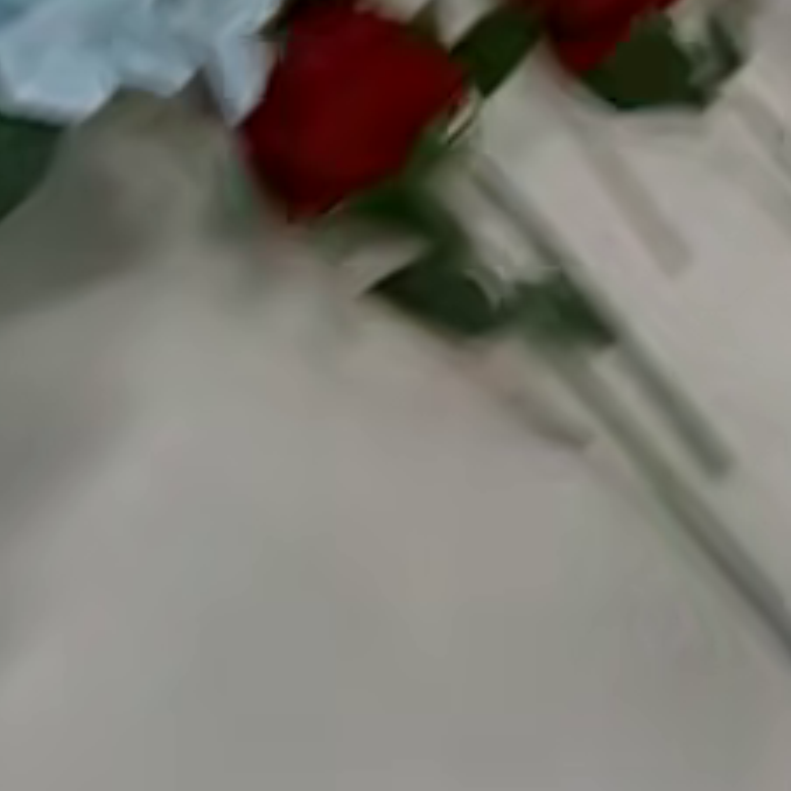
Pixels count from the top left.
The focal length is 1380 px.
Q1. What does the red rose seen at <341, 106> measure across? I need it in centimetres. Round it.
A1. My estimate is 8 cm.

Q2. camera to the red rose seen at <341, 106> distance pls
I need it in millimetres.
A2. 473 mm from the camera.

